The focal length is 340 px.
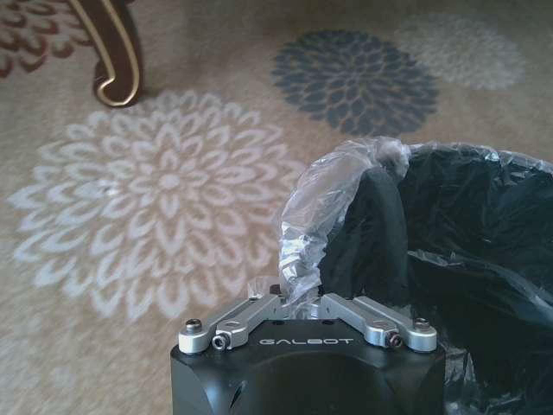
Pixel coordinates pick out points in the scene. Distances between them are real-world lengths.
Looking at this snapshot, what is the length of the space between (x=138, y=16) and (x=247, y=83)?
0.34m

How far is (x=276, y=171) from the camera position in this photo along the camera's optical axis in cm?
59.4

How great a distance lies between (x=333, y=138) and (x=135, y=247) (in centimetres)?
40.1

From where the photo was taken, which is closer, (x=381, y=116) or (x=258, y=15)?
(x=381, y=116)

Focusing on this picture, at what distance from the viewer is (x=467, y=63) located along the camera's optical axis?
841mm

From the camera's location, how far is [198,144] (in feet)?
1.99

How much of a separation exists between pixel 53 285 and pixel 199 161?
283 mm

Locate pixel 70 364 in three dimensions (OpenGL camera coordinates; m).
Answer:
(-0.247, -0.181, -0.403)

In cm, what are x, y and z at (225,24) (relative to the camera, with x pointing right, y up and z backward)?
(-12.8, 45.5, -81.9)

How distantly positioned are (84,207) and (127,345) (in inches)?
8.83

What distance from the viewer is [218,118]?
25.54 inches

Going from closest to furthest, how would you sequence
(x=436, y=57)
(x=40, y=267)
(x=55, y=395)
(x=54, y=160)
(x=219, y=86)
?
(x=55, y=395) < (x=40, y=267) < (x=54, y=160) < (x=219, y=86) < (x=436, y=57)

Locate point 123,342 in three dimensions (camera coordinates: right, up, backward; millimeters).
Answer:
(-193, -162, -422)

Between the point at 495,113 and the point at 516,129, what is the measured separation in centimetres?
5.4

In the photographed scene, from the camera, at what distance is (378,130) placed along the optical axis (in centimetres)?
67.8

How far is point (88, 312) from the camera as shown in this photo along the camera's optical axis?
1.431ft

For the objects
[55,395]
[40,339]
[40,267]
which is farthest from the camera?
[40,267]

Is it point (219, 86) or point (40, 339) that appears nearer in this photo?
point (40, 339)

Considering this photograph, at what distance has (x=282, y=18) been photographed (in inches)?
34.00

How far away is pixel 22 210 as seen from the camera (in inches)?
19.80

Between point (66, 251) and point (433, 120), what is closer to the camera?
point (66, 251)

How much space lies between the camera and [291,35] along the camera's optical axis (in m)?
0.82

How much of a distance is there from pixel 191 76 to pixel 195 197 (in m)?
0.31
